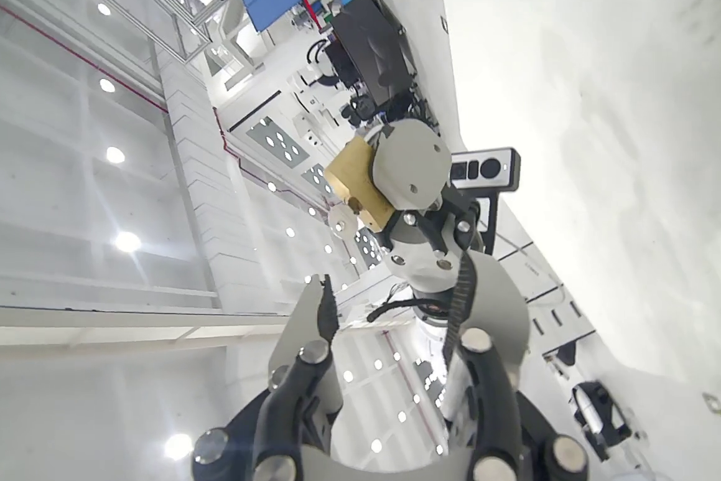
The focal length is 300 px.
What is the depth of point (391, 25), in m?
3.352
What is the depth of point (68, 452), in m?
1.827
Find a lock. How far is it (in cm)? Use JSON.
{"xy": [354, 180], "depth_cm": 16.0}
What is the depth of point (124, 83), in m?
3.597
